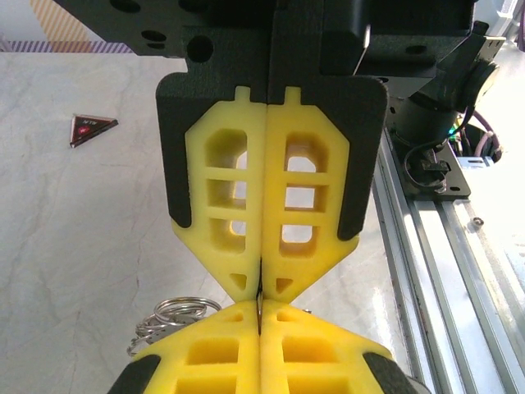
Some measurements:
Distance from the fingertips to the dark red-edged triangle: 442 mm.
